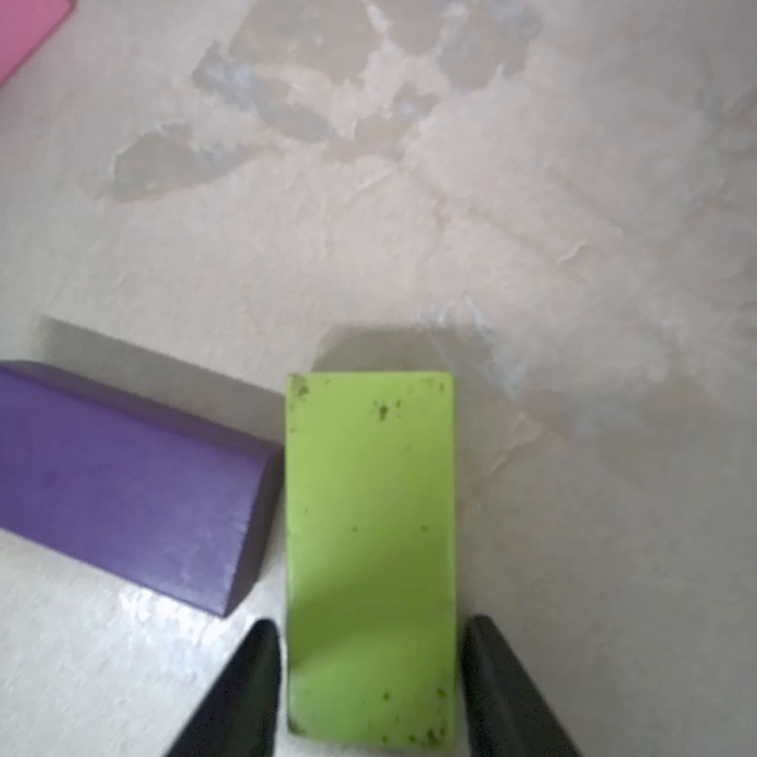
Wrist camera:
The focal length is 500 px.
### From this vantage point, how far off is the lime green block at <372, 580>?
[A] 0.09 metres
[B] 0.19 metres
A

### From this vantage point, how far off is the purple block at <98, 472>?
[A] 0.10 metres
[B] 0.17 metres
A

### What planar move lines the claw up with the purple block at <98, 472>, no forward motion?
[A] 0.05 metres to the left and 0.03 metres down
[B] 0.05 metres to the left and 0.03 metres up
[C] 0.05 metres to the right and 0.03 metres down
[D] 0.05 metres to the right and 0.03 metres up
B

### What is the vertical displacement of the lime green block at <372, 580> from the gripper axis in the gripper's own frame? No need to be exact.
0.02 metres up.

